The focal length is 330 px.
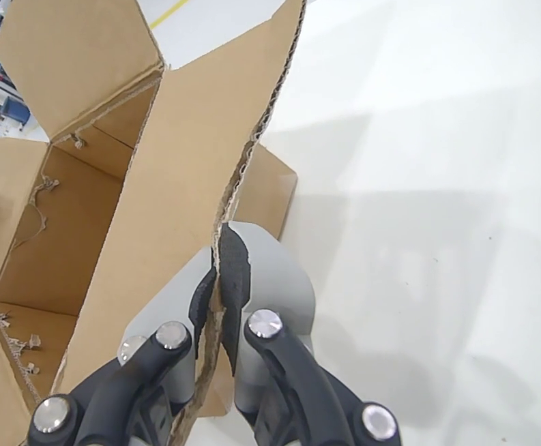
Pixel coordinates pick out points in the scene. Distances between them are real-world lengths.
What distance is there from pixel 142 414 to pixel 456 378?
0.618 feet

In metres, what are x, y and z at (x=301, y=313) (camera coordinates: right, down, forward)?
(0.008, 0.026, 0.095)

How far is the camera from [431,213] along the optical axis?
235mm

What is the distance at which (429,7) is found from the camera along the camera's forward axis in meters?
0.30

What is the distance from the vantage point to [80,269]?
1.433 feet

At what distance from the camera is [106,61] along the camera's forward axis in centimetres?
26.8

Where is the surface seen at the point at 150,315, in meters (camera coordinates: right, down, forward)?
(-0.035, 0.026, 0.088)

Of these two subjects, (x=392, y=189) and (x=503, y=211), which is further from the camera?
(x=392, y=189)

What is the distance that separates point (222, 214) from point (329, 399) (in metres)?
0.09

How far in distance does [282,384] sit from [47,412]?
0.05 metres

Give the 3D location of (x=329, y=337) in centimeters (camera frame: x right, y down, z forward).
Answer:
(4.2, 8.5, 24.6)

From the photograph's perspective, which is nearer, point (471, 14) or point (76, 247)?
point (471, 14)

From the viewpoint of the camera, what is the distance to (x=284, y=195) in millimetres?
310

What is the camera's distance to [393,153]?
27.0 cm

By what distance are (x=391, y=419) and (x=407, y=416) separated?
159 millimetres

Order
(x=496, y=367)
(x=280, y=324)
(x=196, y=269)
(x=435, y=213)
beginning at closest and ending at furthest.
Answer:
(x=280, y=324) < (x=196, y=269) < (x=496, y=367) < (x=435, y=213)

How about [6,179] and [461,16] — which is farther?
[6,179]

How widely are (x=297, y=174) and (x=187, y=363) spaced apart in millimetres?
263

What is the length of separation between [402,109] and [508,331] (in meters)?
0.18

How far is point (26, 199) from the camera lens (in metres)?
0.38

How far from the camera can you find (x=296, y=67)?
0.38 meters

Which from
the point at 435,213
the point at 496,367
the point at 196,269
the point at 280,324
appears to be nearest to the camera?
the point at 280,324

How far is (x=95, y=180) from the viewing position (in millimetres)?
451
